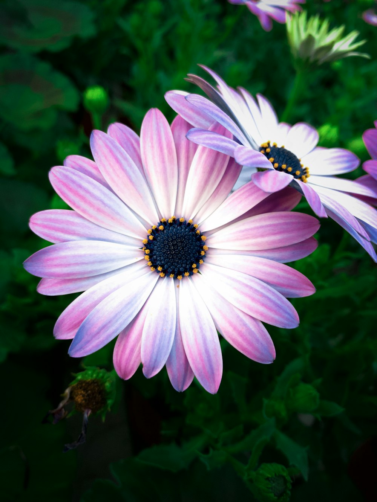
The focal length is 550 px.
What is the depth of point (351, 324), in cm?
19.4
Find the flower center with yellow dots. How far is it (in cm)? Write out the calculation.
Location: (175, 248)
Endpoints: (143, 241), (205, 254)
Size in the image = sqrt((205 - 143)**2 + (254 - 241)**2) = 63 px
Real size ~ 1.6 cm
Depth = focal length * real size / size in the image = 550 * 1.6 / 63 = 14.0 cm
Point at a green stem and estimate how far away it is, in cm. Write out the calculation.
Location: (293, 95)
Endpoints: (284, 121), (302, 70)
Size in the image = sqrt((302 - 284)**2 + (121 - 70)**2) = 54 px
Real size ~ 1.8 cm
Depth = focal length * real size / size in the image = 550 * 1.8 / 54 = 18.3 cm
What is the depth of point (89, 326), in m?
0.115
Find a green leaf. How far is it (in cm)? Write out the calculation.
Location: (293, 452)
Endpoints: (275, 431), (308, 473)
Size in the image = sqrt((308 - 275)**2 + (473 - 431)**2) = 53 px
Real size ~ 1.5 cm
Depth = focal length * real size / size in the image = 550 * 1.5 / 53 = 15.6 cm
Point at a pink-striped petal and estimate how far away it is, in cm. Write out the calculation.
Location: (81, 258)
Endpoints: (23, 264), (141, 252)
Size in the image = sqrt((141 - 23)**2 + (264 - 252)**2) = 119 px
Real size ~ 2.6 cm
Depth = focal length * real size / size in the image = 550 * 2.6 / 119 = 12.0 cm
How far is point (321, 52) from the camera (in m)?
0.169
